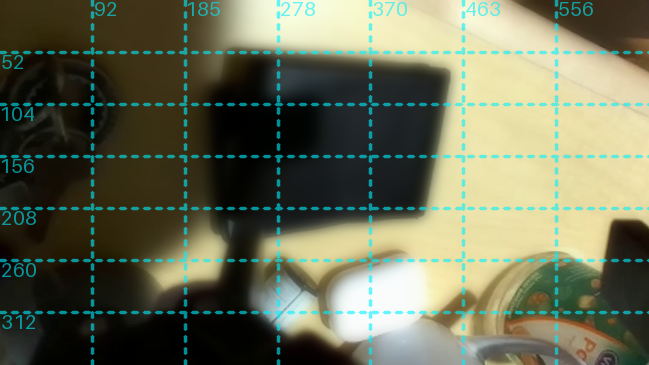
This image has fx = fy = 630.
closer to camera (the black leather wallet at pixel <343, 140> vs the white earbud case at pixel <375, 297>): The black leather wallet
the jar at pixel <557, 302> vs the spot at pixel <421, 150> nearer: The spot at pixel <421, 150>
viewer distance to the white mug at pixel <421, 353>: 14.0 in
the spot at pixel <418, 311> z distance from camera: 14.6 in
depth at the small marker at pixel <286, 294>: 13.1 in
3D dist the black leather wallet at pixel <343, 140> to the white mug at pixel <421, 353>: 5.4 in
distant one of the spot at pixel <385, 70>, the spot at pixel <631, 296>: The spot at pixel <385, 70>
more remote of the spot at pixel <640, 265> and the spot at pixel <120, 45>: The spot at pixel <120, 45>
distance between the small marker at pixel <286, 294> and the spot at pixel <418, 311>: 3.4 in
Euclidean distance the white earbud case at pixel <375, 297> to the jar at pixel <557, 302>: 4.3 in
